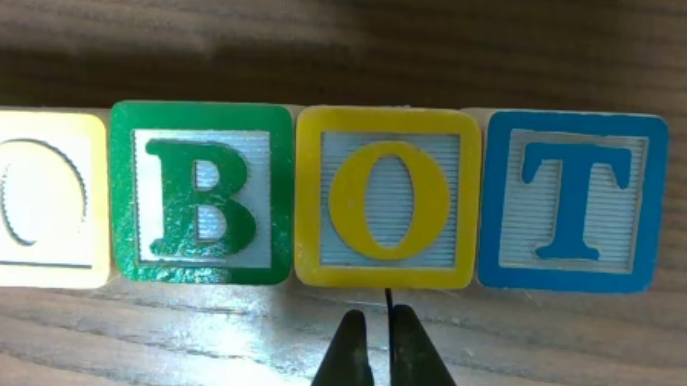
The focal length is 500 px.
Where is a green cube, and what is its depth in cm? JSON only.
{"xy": [200, 153], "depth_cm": 7.9}
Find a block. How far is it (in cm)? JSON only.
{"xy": [388, 158], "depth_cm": 7.9}
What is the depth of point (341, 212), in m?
0.080
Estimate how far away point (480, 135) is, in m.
0.079
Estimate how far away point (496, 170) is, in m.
0.079
